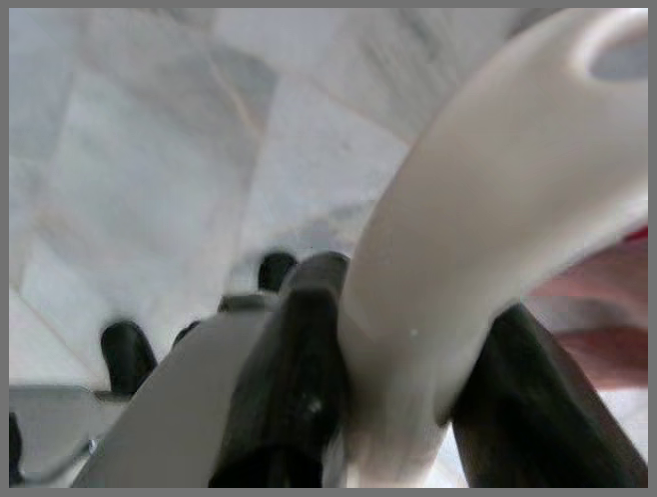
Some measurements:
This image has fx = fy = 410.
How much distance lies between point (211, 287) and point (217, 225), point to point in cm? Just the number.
9.8
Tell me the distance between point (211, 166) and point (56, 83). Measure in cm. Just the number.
27.5
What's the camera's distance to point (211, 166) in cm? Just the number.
62.5
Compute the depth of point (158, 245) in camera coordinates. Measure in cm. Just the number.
63.4
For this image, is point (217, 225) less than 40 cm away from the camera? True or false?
false
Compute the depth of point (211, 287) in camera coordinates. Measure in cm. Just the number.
63.4
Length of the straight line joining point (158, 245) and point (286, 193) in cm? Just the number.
21.7
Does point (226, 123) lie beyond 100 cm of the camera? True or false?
false
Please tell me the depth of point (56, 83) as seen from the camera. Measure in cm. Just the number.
62.8
